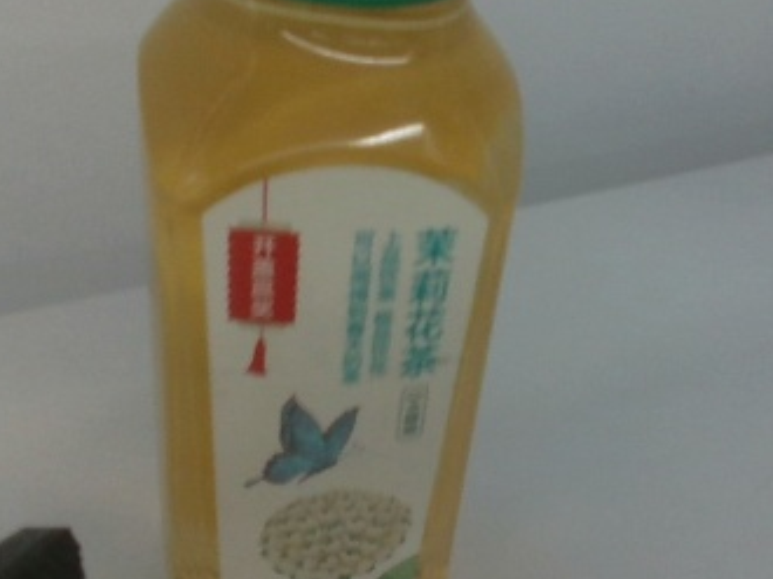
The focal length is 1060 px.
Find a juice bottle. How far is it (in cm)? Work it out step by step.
Pixel: (333, 350)
Edges: (158, 298), (500, 278)
Apparent span = sqrt((500 - 158)^2 + (298 - 278)^2) = 343 px
Real span: about 5.7 cm
Distance from the camera = focal length * real span / apparent span = 1060 * 5.7 / 343 = 17.6 cm
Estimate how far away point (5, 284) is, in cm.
38.8
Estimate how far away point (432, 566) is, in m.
0.23
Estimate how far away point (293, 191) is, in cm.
15.5
